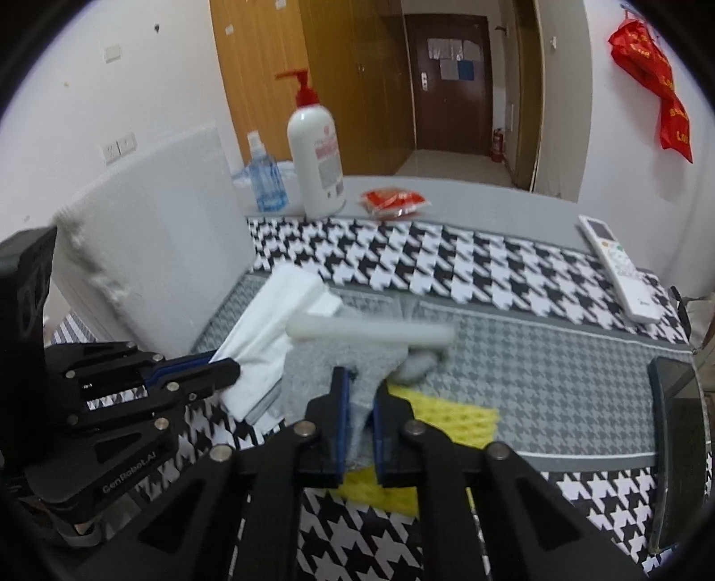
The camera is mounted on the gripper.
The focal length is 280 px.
[request] Compare the depth of the spot at 189,363 and the grey sock at 357,402. Which is farther?
1) the spot at 189,363
2) the grey sock at 357,402
[reply] 1
[request] Depth estimate for the spot at 364,471, please.
1) 10.7 centimetres
2) 20.5 centimetres
3) 39.6 centimetres
[reply] 1
[request] Compute the depth of the spot at 518,368 in camera coordinates.
1) 23.1 centimetres
2) 16.0 centimetres
3) 33.5 centimetres
4) 48.5 centimetres
[reply] 2
